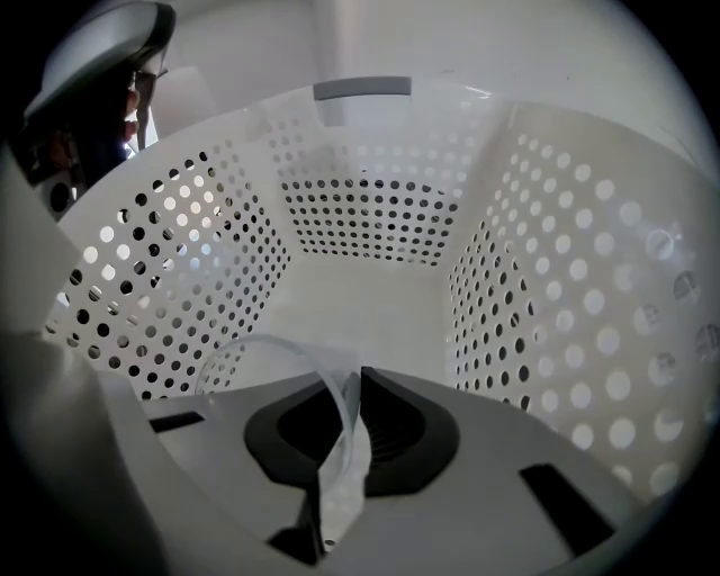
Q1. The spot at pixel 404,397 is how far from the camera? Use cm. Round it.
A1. 7

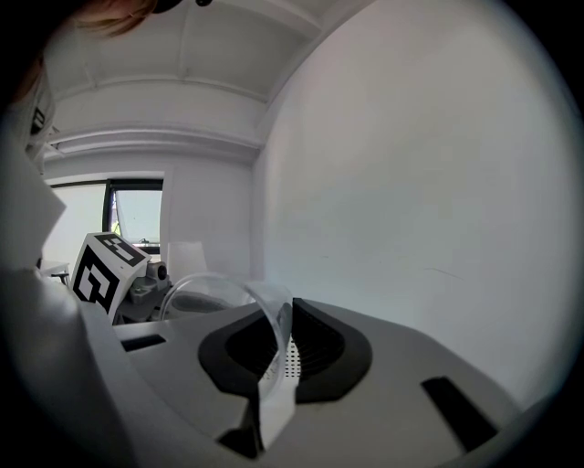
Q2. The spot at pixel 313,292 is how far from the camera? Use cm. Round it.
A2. 68

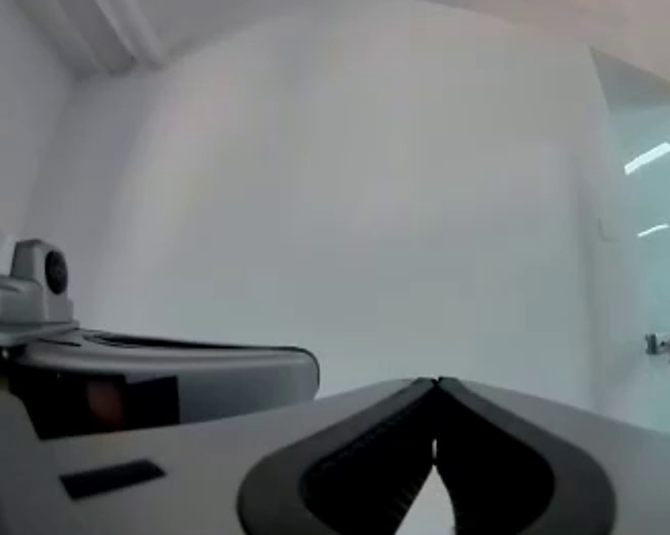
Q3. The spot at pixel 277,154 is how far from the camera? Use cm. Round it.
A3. 103

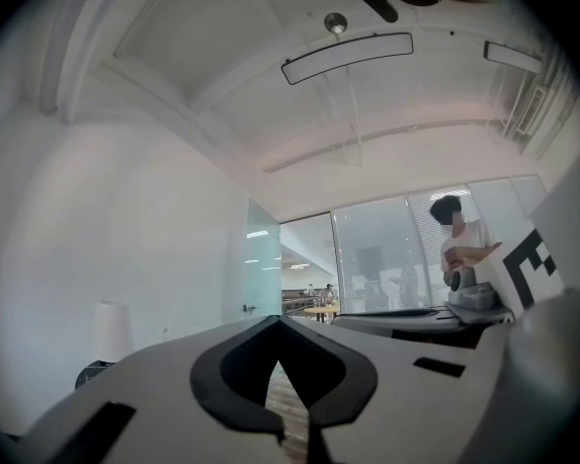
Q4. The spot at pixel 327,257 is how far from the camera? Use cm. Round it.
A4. 250

